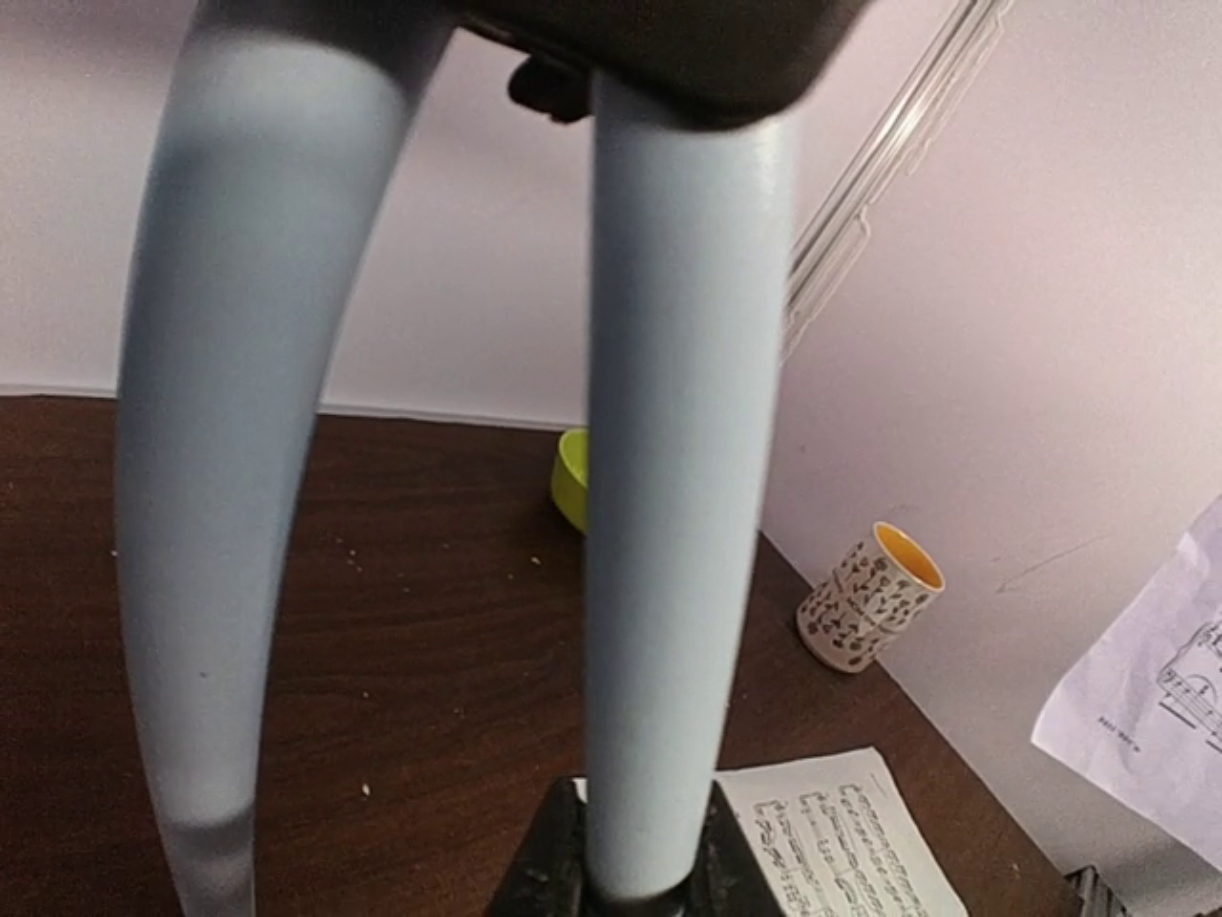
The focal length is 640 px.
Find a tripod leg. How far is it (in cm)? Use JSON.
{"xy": [694, 220], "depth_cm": 3.7}
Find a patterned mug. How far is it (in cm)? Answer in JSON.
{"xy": [888, 581], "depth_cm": 50.5}
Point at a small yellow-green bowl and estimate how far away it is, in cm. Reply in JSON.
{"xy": [566, 478], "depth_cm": 48.7}
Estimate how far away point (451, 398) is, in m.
0.554
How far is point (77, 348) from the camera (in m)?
0.311
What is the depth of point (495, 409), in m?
0.601
